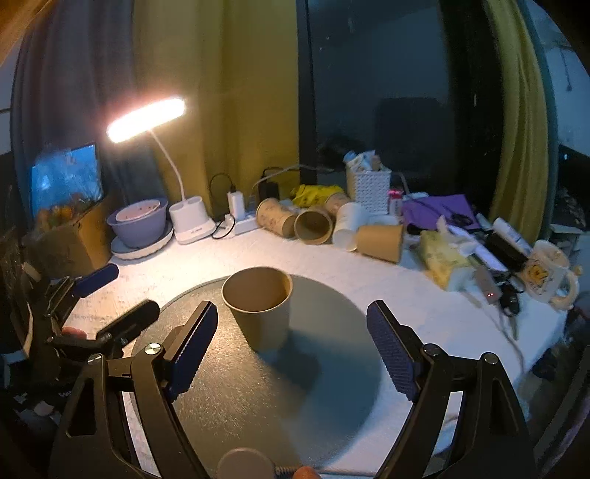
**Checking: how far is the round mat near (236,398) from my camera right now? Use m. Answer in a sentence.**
The distance from the camera to the round mat near (236,398) is 0.186 m.

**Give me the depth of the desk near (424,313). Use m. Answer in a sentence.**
The desk near (424,313) appears at a camera distance of 0.266 m.

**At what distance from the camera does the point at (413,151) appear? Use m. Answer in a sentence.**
The distance from the camera to the point at (413,151) is 0.822 m.

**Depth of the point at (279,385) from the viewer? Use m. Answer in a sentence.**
The z-distance from the camera to the point at (279,385) is 0.200 m.

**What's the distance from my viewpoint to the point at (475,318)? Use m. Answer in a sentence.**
The z-distance from the camera to the point at (475,318) is 0.233 m.

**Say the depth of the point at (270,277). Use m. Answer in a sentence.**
The z-distance from the camera to the point at (270,277) is 0.249 m.

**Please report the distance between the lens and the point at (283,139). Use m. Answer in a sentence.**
The picture puts the point at (283,139) at a depth of 0.504 m.

